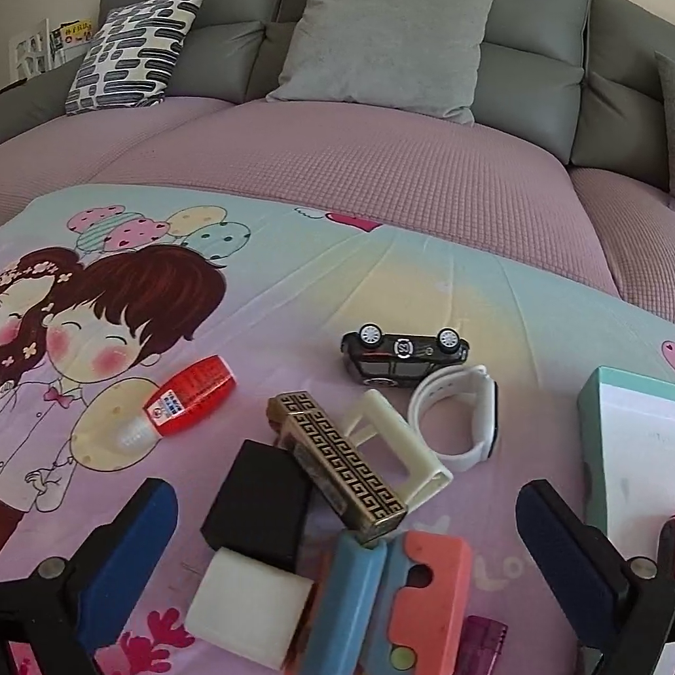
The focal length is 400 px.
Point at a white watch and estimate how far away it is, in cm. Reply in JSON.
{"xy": [454, 419], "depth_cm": 22.3}
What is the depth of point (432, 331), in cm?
26.2
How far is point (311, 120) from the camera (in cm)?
56.6
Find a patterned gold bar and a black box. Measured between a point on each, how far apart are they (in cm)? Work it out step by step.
Patterned gold bar: pixel (340, 465), depth ≈ 16.1 cm
Black box: pixel (258, 504), depth ≈ 16.2 cm
Gap in the image plane ≈ 3.9 cm
Depth gap = 16.2 − 16.1 = 0.1 cm
Straight-line distance = √(gap in the image plane² + depth gap²) = √(3.9² + 0.1²) = 3.9 cm
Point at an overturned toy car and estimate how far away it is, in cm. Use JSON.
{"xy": [405, 353], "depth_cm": 21.7}
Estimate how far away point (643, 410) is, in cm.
21.9
